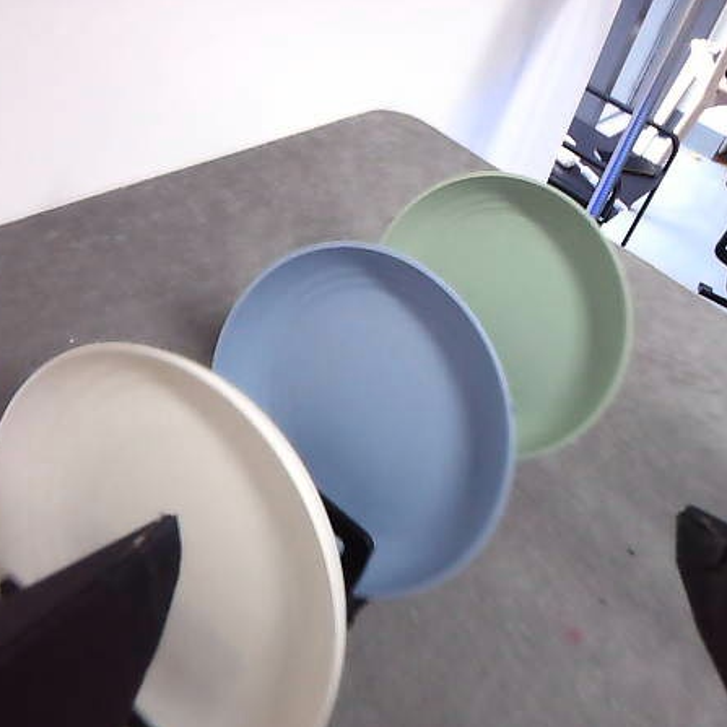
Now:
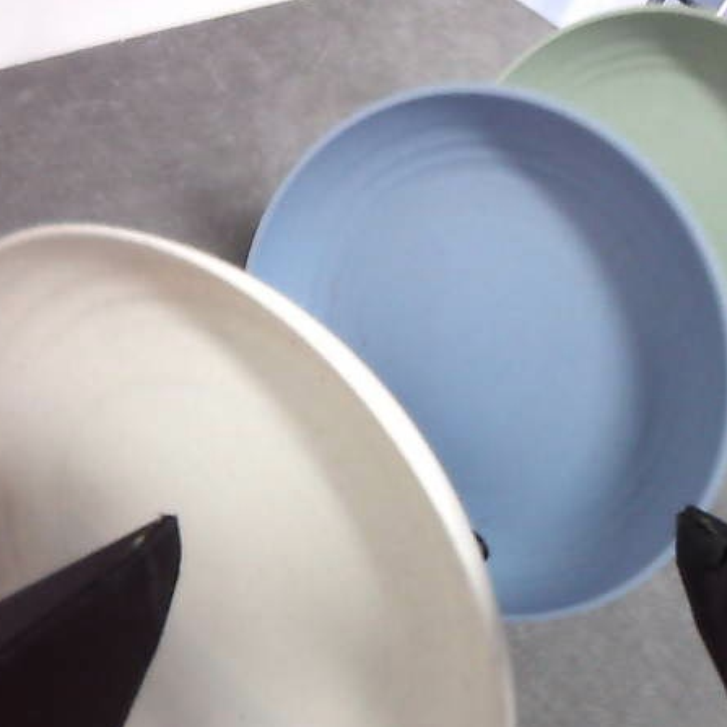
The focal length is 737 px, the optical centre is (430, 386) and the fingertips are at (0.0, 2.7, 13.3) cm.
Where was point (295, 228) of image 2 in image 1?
[247, 331]
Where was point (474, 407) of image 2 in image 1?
[365, 449]
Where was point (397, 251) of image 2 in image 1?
[316, 344]
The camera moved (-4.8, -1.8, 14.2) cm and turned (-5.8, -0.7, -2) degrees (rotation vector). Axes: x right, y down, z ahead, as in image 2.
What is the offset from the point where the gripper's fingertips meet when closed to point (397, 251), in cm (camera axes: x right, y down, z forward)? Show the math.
Same point in image 1: (316, 344)
Lens distortion: small
Corrected for the turn = (316, 344) rotated by (5.8, 0.7, 2) degrees = (327, 265)
Shift in x = 327 - 397 = -70 px
Pixels from centre = 327 - 430 = -103 px
Depth = (focal length · move right - pixels from centre · move ahead) / shift = (737 · (-4.8) - (-103) · 14.2) / (-70) = (-3537.6 - (-1462.6)) / (-70) = -2075 / (-70) = 29.6 cm
Right of the camera = (x - centre x) · depth / focal length = (397 - 430) · 29.6 / 737 = -1.3 cm
Down from the camera = (y - centre y) · depth / focal length = (251 - 386) · 29.6 / 737 = -5.4 cm
From the fingertips = (right, down, depth) - fingertips = (-1.3, -5.4, 29.6) - (0.0, 2.7, 13.3) = (-1.3, -8.1, 16.3) cm
Between the fingers? no
